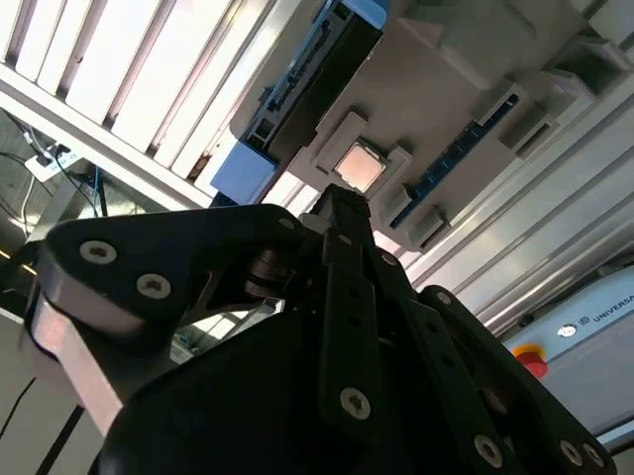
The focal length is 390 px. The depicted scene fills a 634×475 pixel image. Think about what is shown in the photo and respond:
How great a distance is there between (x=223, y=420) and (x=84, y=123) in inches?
13.61

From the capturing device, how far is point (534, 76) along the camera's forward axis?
0.29 m

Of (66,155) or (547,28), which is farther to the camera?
(66,155)

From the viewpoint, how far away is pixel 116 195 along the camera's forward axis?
129.7 centimetres

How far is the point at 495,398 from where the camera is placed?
98 millimetres

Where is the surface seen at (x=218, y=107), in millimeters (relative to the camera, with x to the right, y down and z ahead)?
(-79, -105, 319)

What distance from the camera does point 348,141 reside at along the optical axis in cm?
31.4

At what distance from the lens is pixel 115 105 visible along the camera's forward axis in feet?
1.06

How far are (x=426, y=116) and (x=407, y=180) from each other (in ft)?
0.18

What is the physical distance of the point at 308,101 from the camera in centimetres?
16.3

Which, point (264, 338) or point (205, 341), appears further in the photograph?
point (205, 341)

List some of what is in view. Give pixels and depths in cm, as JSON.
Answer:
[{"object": "disk", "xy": [318, 74], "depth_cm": 15.8}, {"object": "chip", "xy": [359, 167], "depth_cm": 32.4}]

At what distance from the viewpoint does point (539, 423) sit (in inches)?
3.44

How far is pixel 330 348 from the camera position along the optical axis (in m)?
0.07

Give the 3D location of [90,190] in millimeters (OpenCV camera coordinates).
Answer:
(-714, -144, 1241)

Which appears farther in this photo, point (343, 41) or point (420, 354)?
point (343, 41)

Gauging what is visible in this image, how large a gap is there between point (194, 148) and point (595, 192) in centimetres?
35.7

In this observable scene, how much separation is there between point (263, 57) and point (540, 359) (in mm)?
384
